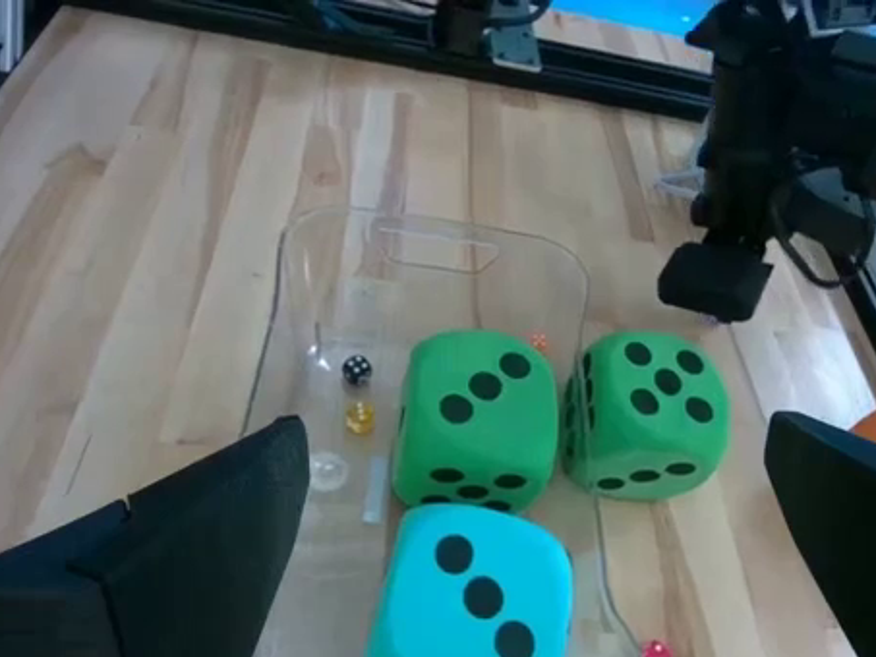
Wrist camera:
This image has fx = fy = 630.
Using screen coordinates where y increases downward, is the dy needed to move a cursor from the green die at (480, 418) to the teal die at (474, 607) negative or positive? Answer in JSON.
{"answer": "positive"}
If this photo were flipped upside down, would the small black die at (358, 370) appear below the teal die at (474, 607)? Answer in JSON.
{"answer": "yes"}
